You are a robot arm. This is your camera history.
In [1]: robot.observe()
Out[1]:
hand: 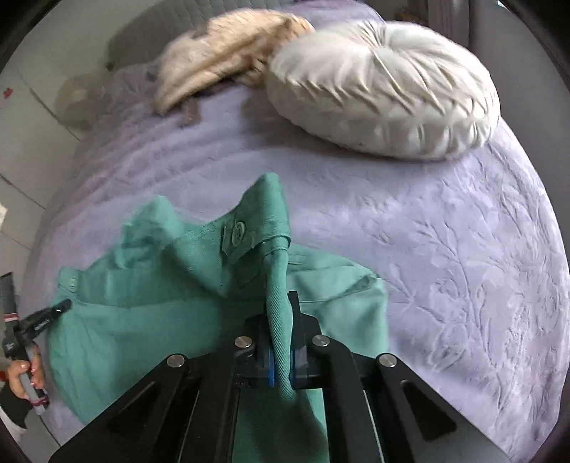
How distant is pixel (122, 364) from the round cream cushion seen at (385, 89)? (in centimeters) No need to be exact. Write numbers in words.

Thirty-seven centimetres.

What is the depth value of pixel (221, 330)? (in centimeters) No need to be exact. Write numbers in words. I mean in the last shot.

Fourteen centimetres.

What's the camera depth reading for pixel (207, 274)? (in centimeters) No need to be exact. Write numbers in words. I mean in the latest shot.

Fifteen centimetres.

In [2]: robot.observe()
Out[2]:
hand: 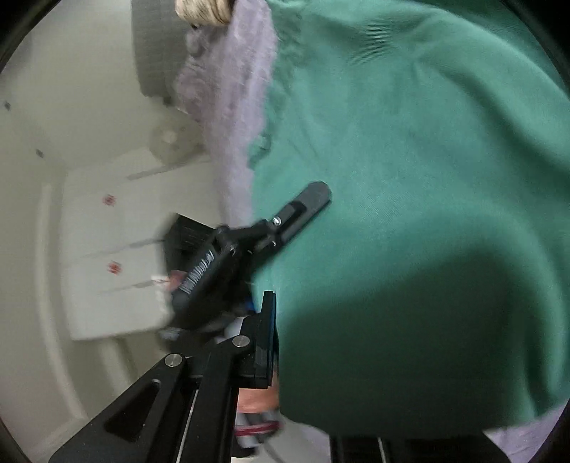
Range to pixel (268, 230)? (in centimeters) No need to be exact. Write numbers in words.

Fifteen centimetres.

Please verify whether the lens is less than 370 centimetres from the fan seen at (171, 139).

Yes.

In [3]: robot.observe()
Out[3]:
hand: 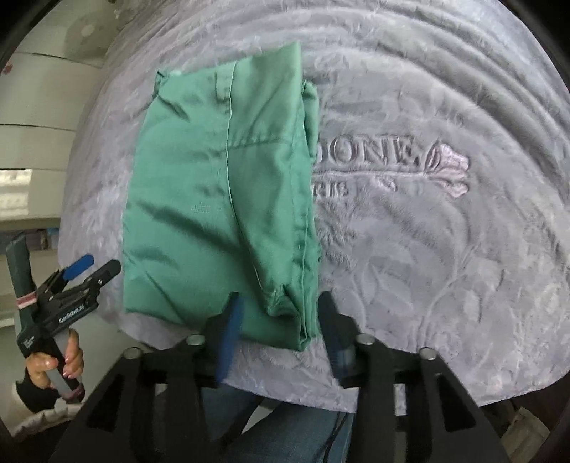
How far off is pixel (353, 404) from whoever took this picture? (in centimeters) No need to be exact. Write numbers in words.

Sixteen centimetres.

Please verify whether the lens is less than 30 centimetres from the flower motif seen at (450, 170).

Yes.

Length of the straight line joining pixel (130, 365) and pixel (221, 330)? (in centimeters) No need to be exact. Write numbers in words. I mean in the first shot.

Thirteen centimetres.

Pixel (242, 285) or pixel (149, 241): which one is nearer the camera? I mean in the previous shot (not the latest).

Pixel (242, 285).

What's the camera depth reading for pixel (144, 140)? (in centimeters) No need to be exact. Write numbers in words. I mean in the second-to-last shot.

One hundred fifty-eight centimetres.

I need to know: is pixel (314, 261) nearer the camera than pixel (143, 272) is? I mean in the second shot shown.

Yes.

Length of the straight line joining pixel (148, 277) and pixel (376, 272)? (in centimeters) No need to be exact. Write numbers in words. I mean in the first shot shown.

Twenty centimetres.

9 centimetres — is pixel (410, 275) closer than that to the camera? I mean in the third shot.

No.

